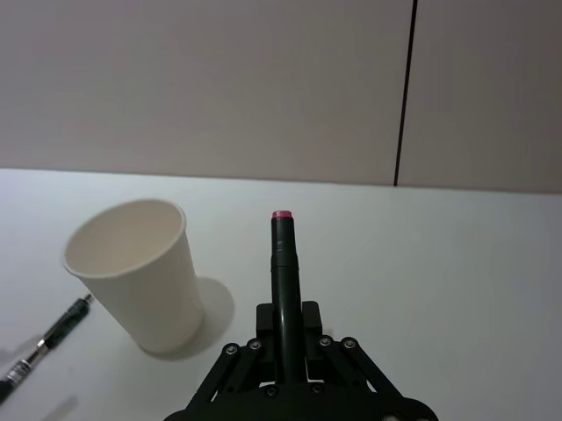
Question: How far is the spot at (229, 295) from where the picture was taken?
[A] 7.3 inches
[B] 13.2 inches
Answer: B

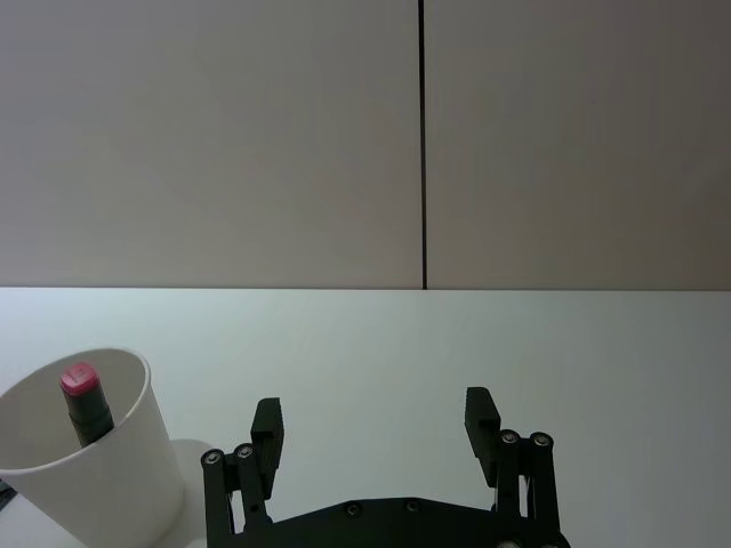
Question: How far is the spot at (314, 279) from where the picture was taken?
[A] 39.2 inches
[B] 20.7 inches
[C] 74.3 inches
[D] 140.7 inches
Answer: B

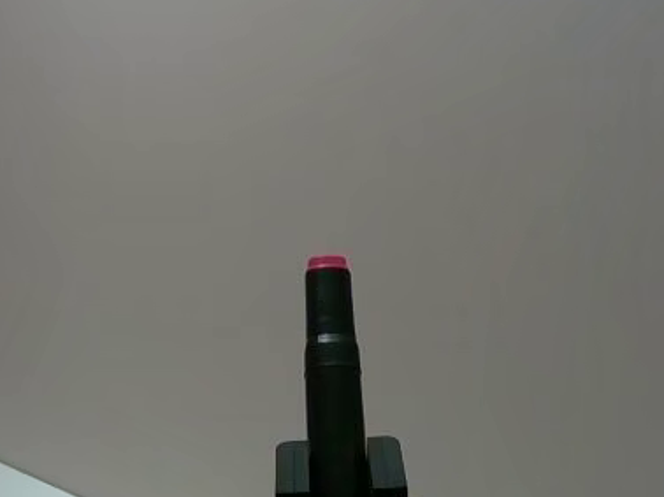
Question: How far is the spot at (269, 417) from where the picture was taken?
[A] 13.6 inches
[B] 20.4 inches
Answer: B

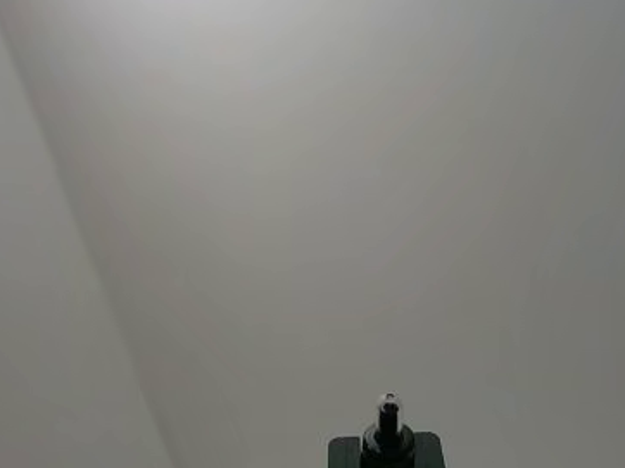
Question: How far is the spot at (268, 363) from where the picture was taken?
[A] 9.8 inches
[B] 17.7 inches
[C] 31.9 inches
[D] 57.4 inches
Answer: C

